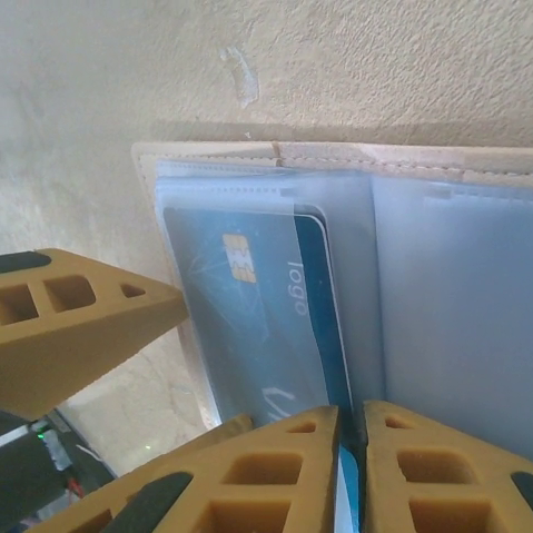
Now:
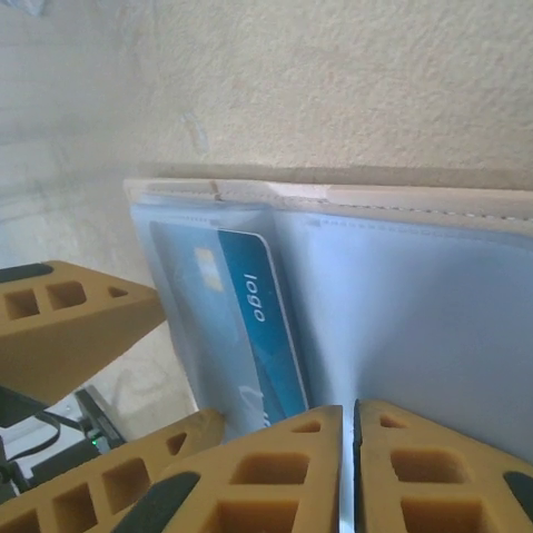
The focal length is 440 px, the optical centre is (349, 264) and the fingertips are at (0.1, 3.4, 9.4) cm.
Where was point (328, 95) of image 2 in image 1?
[460, 21]
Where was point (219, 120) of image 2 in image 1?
[281, 57]
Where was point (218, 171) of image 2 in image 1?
[268, 122]
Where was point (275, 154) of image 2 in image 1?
[361, 97]
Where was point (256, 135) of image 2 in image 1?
[335, 74]
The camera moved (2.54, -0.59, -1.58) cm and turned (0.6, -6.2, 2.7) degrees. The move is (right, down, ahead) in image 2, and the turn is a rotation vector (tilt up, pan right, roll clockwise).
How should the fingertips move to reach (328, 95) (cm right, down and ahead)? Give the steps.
In image 1: (460, 21)
Lens distortion: small
Corrected for the turn = (460, 21) rotated by (-0.6, 6.2, -2.7) degrees = (499, 13)
Shift in x = 499 − 328 = 171 px
Pixels from centre = 499 − 349 = 150 px
Depth = (focal length × move right − pixels from centre × move ahead) / shift = (440 × 2.54 − 150 × (-1.58)) / 171 = (1117.6 − (-237)) / 171 = 1354.6 / 171 = 7.9 cm
Right of the camera = (x − centre x) × depth / focal length = (328 − 349) × 7.9 / 440 = -0.4 cm
Down from the camera = (y − centre y) × depth / focal length = (95 − 264) × 7.9 / 440 = -3.0 cm
Offset = (right, down, depth) − fingertips = (-0.4, -3.0, 7.9) − (0.1, 3.4, 9.4) = (-0.5, -6.4, -1.5) cm
Would the fingertips close on that exact spot? no
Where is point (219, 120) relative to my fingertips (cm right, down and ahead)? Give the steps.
In image 1: (281, 57)
Lens distortion: small
Corrected for the turn = (281, 57) rotated by (-0.6, 6.2, -2.7) degrees = (320, 67)
Shift in x = 320 − 219 = 101 px
Pixels from centre = 320 − 349 = -29 px
Depth = (focal length × move right − pixels from centre × move ahead) / shift = (440 × 2.54 − (-29) × (-1.58)) / 101 = (1117.6 − 45.82) / 101 = 1071.78 / 101 = 10.6 cm
Right of the camera = (x − centre x) × depth / focal length = (219 − 349) × 10.6 / 440 = -3.1 cm
Down from the camera = (y − centre y) × depth / focal length = (120 − 264) × 10.6 / 440 = -3.5 cm
Offset = (right, down, depth) − fingertips = (-3.1, -3.5, 10.6) − (0.1, 3.4, 9.4) = (-3.2, -6.9, 1.2) cm
Would the fingertips close on that exact spot? no
